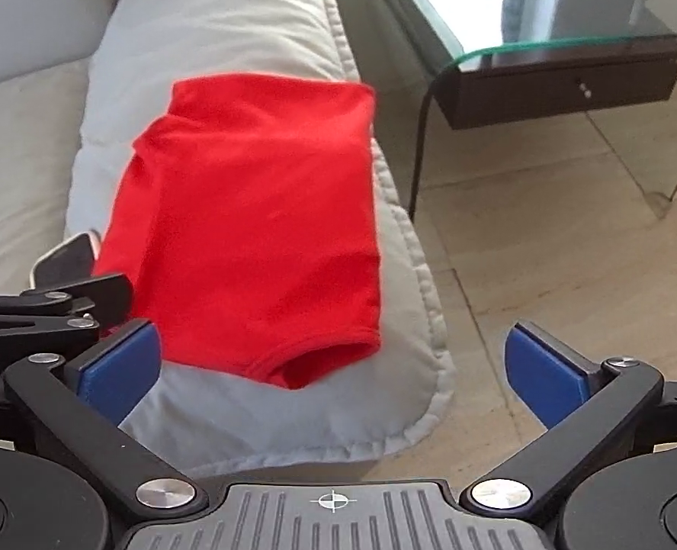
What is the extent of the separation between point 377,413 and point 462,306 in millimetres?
527

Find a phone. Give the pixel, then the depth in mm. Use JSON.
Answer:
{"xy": [68, 257], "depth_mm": 489}

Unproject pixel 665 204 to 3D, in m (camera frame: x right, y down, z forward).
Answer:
(0.629, -0.120, 0.962)

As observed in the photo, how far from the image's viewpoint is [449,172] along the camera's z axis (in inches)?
40.82

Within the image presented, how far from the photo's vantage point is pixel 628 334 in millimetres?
836

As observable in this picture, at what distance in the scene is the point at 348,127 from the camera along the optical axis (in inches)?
17.80

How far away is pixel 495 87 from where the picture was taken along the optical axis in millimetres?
662

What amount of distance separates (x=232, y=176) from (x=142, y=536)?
0.387 m

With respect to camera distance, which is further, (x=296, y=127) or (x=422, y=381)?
(x=296, y=127)

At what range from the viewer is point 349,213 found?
0.401 meters

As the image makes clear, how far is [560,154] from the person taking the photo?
3.460 feet

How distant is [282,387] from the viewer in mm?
374

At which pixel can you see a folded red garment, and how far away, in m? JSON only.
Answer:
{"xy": [251, 207], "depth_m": 0.409}

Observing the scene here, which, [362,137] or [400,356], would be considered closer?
[400,356]

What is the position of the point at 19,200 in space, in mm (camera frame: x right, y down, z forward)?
(-359, -74, 567)

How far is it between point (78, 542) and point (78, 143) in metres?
0.666

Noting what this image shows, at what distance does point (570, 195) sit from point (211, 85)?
752 mm

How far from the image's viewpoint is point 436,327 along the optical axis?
1.316 feet

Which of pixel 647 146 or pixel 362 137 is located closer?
pixel 362 137

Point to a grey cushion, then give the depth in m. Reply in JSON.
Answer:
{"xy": [221, 1], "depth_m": 0.587}
